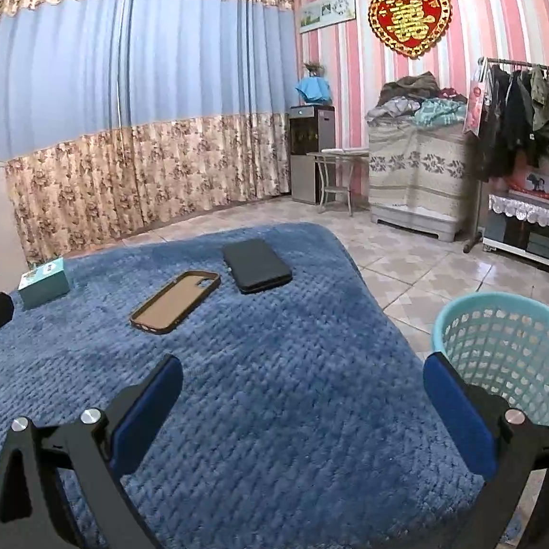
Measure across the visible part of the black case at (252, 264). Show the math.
Real span ≈ 8.2 cm
Edges: (230, 271), (280, 257)
Span in pixels = √((280 - 230)² + (271 - 257)²) = 52 px
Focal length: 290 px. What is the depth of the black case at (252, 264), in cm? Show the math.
Depth = focal length · real span / span in pixels = 290 · 8.2 / 52 = 45.7 cm
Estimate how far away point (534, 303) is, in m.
0.330
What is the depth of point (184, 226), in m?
2.410
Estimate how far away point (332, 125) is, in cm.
272.7
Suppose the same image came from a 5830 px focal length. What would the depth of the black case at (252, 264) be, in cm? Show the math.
Depth = focal length · real span / span in pixels = 5830 · 8.2 / 52 = 919.3 cm
